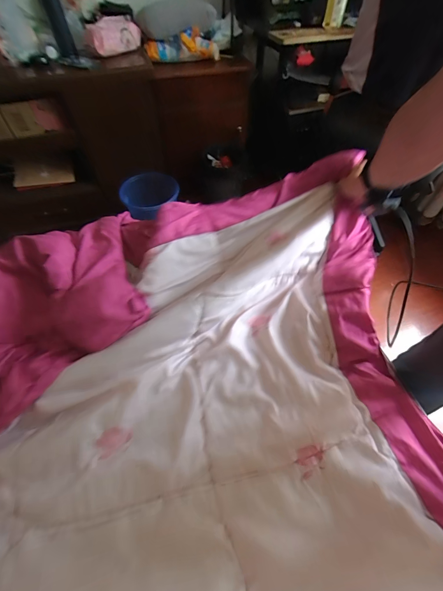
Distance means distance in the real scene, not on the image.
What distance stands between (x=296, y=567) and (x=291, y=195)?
0.710 m

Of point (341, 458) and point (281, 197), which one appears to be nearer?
point (341, 458)

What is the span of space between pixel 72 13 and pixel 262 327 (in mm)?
1324

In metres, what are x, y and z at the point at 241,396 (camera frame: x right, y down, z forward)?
(0.040, 0.196, 0.523)

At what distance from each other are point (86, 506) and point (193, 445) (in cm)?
18.6

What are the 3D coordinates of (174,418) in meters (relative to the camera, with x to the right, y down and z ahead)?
(-0.087, 0.229, 0.499)

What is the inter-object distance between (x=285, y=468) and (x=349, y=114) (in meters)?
1.131

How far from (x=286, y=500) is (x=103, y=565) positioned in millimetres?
282

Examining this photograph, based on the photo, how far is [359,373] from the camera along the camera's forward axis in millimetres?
558

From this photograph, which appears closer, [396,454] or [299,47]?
[396,454]

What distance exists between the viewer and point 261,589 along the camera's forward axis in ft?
1.237

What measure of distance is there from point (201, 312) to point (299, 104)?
50.57 inches

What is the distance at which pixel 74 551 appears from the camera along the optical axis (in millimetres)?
394

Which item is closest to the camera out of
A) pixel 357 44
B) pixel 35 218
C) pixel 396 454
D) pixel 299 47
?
pixel 396 454

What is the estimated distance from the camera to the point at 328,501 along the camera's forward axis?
43.2 centimetres

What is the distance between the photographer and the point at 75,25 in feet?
3.229

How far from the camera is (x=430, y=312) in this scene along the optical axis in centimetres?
110.3

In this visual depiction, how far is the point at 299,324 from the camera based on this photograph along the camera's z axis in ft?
1.879

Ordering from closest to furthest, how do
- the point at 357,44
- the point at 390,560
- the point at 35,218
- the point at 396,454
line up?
the point at 390,560 < the point at 396,454 < the point at 357,44 < the point at 35,218

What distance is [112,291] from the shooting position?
519 mm

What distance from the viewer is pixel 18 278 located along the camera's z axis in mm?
615

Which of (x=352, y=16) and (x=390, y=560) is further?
(x=352, y=16)

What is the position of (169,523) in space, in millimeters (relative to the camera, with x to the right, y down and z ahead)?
(-80, 351, 414)
